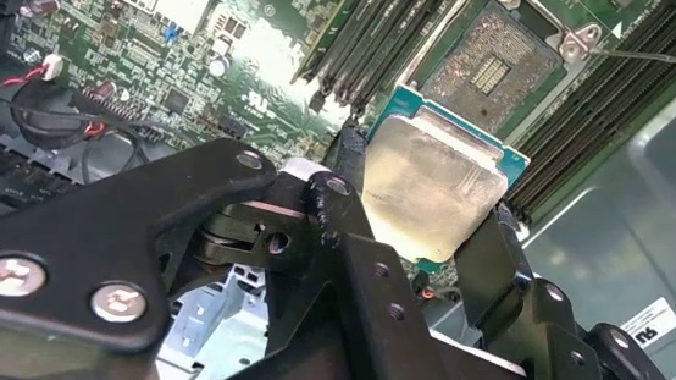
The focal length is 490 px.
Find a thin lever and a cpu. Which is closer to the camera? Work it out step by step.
Thin lever: at (647, 56), depth ≈ 24.6 cm
Cpu: at (433, 181), depth ≈ 14.1 cm
Depths: 14.1 < 24.6
Closer: cpu
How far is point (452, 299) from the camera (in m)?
0.343
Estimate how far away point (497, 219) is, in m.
0.144
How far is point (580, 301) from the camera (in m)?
0.251
